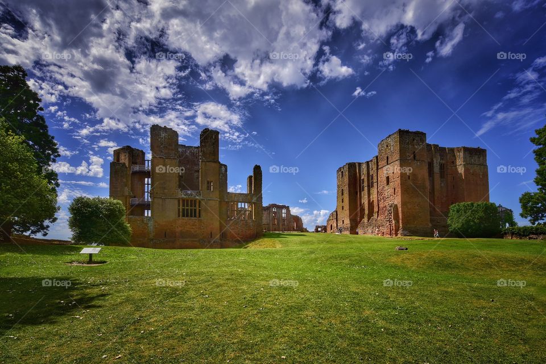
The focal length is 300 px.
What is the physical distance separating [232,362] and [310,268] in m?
10.3

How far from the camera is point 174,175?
4041cm

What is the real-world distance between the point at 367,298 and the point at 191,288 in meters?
6.32

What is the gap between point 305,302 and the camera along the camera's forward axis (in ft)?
31.7

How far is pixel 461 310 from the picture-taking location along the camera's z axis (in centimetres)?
938

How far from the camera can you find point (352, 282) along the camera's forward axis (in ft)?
41.6

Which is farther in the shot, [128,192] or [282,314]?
[128,192]

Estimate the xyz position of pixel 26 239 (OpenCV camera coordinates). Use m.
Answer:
(-22.97, 5.35, 27.81)

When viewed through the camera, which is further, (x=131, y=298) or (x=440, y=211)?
(x=440, y=211)

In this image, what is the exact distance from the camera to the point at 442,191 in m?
48.5

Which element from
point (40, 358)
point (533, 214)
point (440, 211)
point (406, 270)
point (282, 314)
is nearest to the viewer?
point (40, 358)

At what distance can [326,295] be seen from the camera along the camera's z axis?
10.6m

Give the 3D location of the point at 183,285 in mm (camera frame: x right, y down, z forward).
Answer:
(-3421, 3975, 11398)

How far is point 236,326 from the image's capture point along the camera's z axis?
25.6ft

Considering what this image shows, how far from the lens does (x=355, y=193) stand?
58875mm

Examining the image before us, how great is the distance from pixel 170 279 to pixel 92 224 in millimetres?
20022

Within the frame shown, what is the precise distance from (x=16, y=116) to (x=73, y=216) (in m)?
14.9

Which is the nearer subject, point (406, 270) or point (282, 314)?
point (282, 314)

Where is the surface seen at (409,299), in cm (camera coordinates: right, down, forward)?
(469, 406, 1028)

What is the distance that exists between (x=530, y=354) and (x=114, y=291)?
1223 cm

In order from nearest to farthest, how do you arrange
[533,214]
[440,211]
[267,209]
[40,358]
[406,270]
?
[40,358] → [406,270] → [533,214] → [440,211] → [267,209]

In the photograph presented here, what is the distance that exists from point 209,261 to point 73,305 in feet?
29.9

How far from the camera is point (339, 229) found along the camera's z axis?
59.3m
